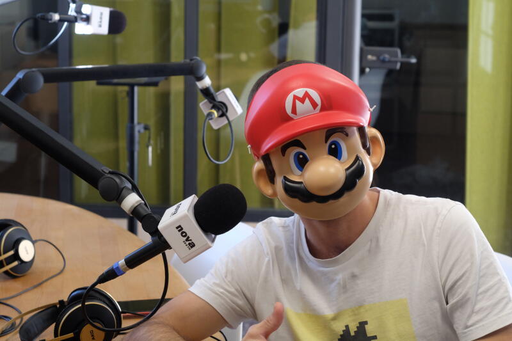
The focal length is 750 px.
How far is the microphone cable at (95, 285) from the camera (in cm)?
108.5
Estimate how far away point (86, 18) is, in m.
1.724
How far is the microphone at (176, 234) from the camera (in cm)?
106.7
